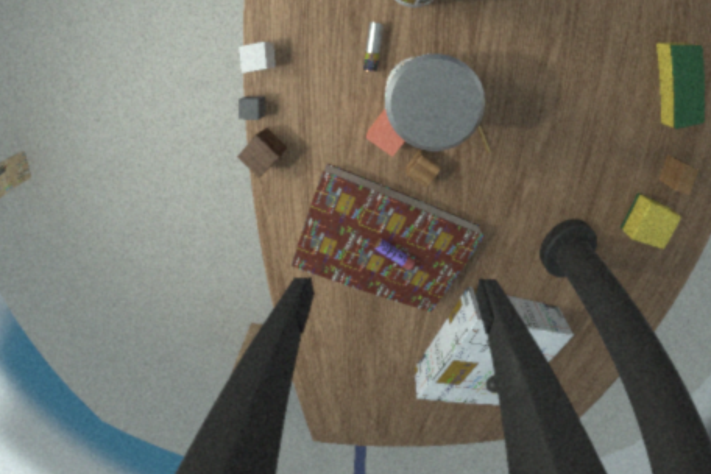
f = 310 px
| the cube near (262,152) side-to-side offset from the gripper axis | Left by 138 mm. |
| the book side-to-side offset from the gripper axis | Left by 4 mm. |
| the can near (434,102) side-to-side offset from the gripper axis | Right by 27 mm. |
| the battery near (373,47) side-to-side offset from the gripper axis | Left by 23 mm. |
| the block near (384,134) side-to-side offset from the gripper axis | Left by 12 mm. |
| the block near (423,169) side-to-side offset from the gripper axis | Right by 29 mm. |
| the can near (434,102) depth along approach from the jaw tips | 140 mm. |
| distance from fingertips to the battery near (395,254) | 246 mm. |
